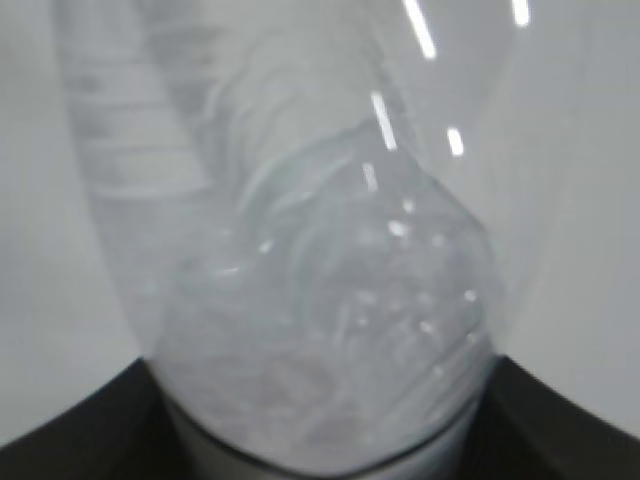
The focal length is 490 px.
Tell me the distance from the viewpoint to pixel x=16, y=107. 273 millimetres
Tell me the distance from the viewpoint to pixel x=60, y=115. 295 millimetres
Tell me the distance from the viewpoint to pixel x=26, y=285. 257 millimetres
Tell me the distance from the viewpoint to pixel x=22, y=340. 249 millimetres
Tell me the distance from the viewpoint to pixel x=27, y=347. 251 millimetres
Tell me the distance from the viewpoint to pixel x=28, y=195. 269 millimetres
